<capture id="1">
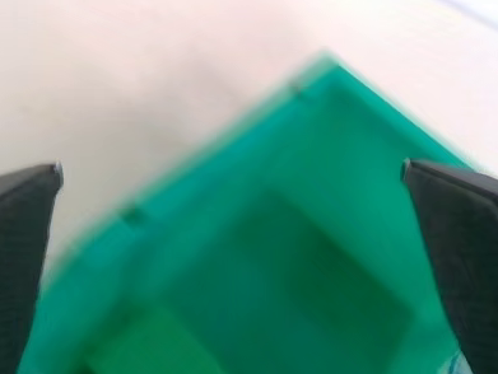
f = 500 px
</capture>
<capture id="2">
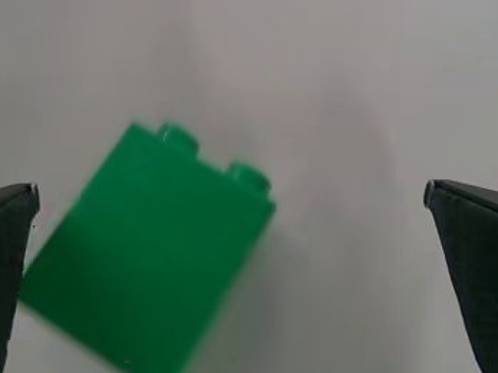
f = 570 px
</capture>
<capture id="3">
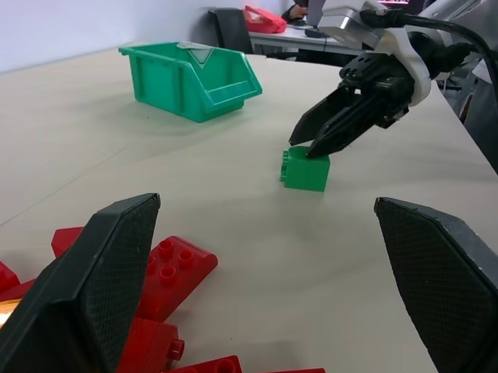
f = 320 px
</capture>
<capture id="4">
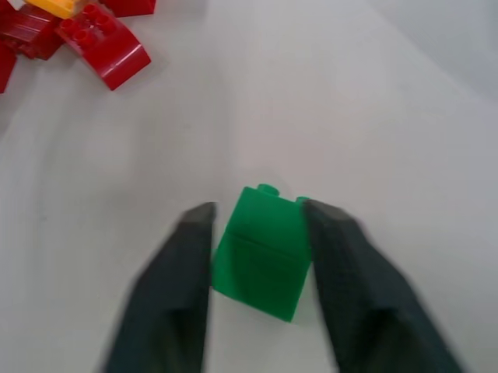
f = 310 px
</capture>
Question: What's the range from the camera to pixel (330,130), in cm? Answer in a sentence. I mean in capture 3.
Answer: The distance between the camera and pixel (330,130) comes out to 28.2 centimeters.

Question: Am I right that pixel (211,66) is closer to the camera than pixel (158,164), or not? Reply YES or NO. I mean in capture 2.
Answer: NO

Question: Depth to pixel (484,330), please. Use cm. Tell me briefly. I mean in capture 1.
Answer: The scene depth at pixel (484,330) is 7.9 centimeters.

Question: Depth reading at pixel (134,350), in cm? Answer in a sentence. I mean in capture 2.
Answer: Relative to the camera, pixel (134,350) sits at a depth of 9.6 centimeters.

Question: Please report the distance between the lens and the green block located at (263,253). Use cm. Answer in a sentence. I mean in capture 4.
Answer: The distance between the camera and the green block located at (263,253) comes out to 9.8 centimeters.

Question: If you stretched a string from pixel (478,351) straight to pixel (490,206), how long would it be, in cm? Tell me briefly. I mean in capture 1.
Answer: Pixel (478,351) and pixel (490,206) are 2.3 centimeters apart.

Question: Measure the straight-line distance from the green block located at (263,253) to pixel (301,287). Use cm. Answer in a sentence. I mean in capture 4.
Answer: The straight-line distance between the green block located at (263,253) and pixel (301,287) is 1.6 centimeters.

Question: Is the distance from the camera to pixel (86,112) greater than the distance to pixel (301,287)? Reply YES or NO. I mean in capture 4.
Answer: YES

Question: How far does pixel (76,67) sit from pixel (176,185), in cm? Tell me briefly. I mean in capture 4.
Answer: The straight-line distance between pixel (176,185) and pixel (76,67) is 10.0 centimeters.

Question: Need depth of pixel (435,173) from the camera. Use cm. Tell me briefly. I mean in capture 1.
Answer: Measured from the camera, pixel (435,173) is 9.6 centimeters away.

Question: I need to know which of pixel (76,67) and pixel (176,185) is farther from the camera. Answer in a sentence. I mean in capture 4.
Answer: Checking pixel (76,67) against pixel (176,185), the farther from the camera turns out to be pixel (76,67).

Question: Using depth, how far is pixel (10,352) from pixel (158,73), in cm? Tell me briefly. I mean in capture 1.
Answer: From pixel (10,352) to pixel (158,73) it is 19.2 centimeters.

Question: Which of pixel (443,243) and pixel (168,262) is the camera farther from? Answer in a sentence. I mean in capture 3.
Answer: Of the pair pixel (443,243) and pixel (168,262), the one farther out is pixel (168,262).

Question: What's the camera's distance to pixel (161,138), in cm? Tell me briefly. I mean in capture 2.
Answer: The distance from the camera to pixel (161,138) is 10.7 centimeters.

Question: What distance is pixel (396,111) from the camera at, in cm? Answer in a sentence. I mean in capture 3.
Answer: The estimated depth of pixel (396,111) from the camera is 28.2 centimeters.

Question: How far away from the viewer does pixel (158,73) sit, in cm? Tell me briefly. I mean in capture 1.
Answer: Pixel (158,73) lies at roughly 24.7 centimeters from the camera.

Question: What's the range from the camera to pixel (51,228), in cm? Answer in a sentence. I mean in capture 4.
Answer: The distance between the camera and pixel (51,228) comes out to 14.4 centimeters.

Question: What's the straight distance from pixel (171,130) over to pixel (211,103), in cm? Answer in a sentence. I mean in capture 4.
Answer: The segment joining pixel (171,130) and pixel (211,103) has a length of 2.5 centimeters.

